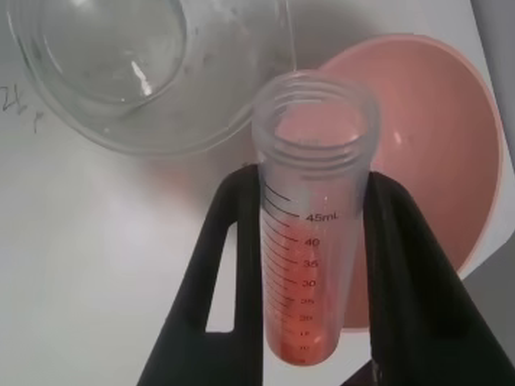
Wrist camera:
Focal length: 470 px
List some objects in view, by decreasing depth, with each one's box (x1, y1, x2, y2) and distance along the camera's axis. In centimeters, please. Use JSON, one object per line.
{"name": "pink bowl", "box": [321, 35, 502, 328], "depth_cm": 26.8}
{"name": "clear glass beaker", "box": [252, 71, 379, 366], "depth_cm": 11.6}

